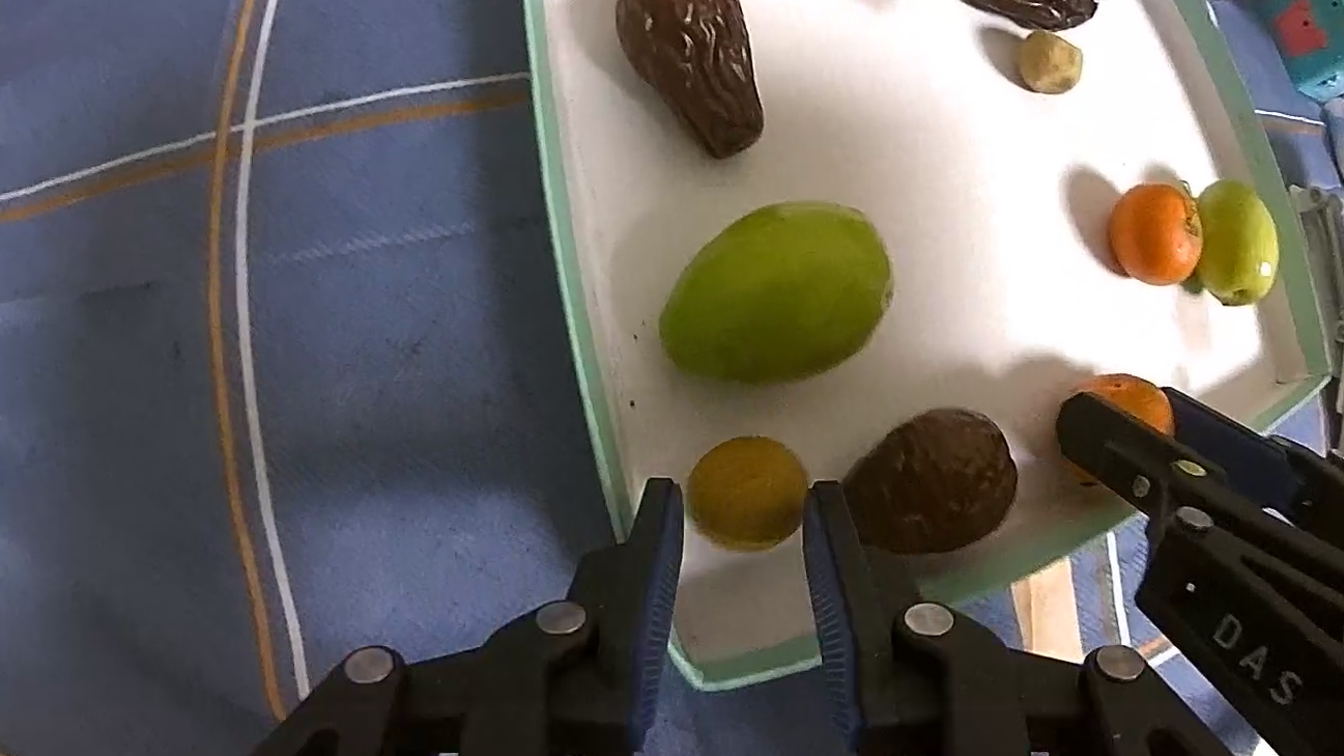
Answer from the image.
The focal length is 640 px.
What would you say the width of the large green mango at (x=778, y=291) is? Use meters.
Best guess: 0.047 meters.
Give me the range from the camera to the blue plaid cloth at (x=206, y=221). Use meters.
Approximately 0.128 meters.
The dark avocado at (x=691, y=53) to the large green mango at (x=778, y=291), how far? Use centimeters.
About 6.4 centimeters, straight-line.
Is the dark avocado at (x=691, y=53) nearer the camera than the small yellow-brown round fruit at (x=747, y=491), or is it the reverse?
The small yellow-brown round fruit is closer.
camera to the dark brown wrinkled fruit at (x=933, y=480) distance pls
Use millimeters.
The camera is 134 millimeters from the dark brown wrinkled fruit at (x=933, y=480).
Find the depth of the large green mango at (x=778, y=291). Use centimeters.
Looks like 12.6 centimeters.
